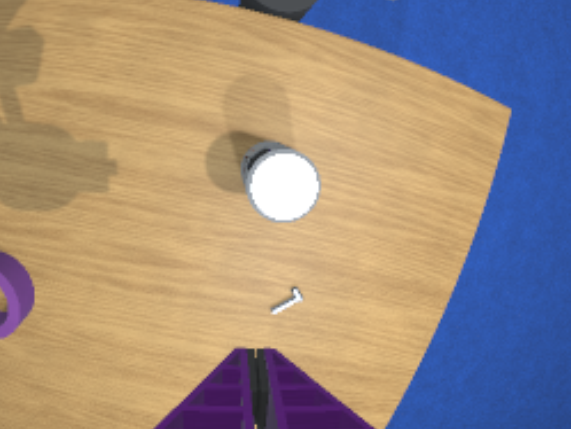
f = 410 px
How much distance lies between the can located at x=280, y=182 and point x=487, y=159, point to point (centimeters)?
32.5 cm
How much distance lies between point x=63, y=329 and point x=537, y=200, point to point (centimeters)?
145.0 cm
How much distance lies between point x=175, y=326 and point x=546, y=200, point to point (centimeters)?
135.0 cm
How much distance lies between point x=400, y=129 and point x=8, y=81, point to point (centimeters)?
47.9 cm
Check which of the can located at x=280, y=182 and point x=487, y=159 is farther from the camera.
Point x=487, y=159
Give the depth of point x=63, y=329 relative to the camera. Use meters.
0.476 m
